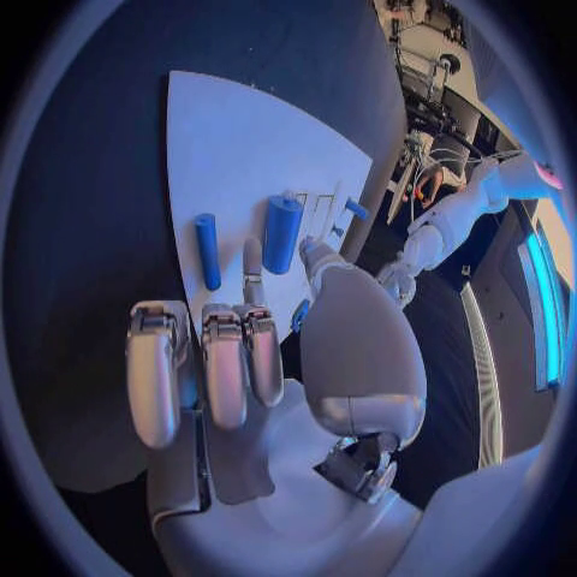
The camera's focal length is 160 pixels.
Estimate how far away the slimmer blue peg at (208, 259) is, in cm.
10.5
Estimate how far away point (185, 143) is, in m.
0.072
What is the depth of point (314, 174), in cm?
17.7
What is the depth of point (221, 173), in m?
0.100
